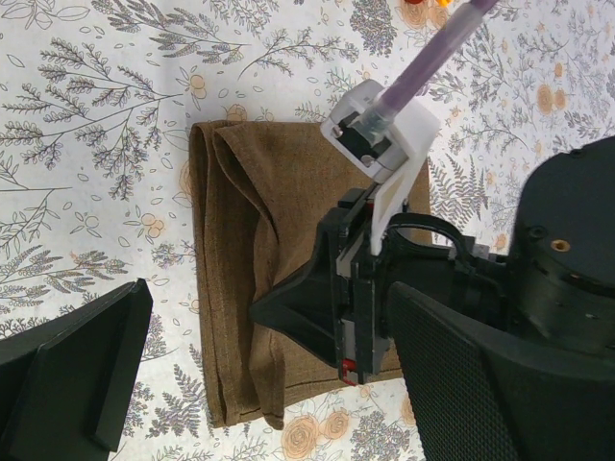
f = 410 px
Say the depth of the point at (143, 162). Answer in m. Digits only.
0.277
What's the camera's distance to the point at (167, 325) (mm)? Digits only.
290
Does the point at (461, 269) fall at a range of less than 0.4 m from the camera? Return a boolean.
true
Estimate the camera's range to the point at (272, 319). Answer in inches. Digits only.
11.1
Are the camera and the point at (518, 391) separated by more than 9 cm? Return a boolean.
false
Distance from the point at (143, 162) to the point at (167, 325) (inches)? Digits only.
4.6
